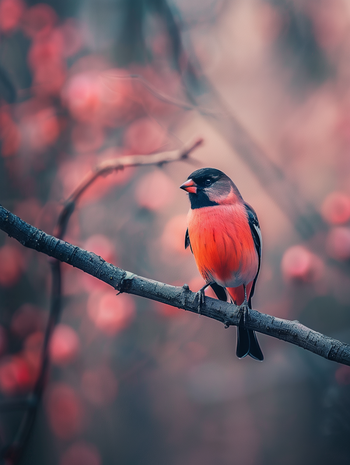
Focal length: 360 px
the bird at pixel column 226, row 245 actual length	5.6 inches
the bird at pixel column 226, row 245 depth	10.3 inches
the bird at pixel column 226, row 245 width estimate	2.0 inches
